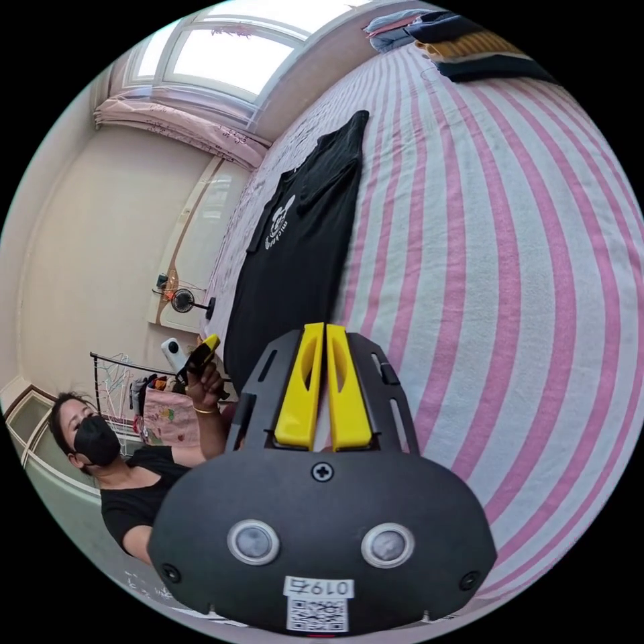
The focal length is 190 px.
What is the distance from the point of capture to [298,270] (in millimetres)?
316

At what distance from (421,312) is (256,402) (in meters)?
0.135

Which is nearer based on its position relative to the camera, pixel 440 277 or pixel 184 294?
pixel 440 277

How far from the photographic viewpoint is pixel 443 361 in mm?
118

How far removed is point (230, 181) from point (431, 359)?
2.646 m

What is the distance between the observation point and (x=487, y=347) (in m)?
0.094

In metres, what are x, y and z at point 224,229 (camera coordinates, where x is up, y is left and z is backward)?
(1.078, 1.106, -1.762)

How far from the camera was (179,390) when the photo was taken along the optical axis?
151.8cm

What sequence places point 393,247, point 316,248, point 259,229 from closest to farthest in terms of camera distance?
1. point 393,247
2. point 316,248
3. point 259,229

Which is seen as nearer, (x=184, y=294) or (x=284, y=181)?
(x=284, y=181)

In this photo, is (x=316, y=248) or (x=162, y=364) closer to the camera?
(x=316, y=248)

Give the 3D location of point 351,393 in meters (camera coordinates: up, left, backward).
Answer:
(-0.028, -0.012, -0.074)

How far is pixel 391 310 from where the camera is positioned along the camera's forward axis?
16.5cm

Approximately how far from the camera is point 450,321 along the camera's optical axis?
12.0 cm

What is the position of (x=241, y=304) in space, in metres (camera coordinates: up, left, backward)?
(0.070, 0.268, -0.579)

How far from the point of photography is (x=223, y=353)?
71.5 centimetres

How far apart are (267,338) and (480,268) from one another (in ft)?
1.097

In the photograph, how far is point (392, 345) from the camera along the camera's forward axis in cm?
15.6

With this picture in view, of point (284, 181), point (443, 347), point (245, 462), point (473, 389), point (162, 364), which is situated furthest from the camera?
point (162, 364)

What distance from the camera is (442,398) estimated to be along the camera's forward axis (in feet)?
0.368

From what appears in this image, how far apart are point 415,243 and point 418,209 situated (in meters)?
0.042

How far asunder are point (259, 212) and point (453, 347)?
1.035 metres

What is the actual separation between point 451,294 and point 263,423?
0.146 meters
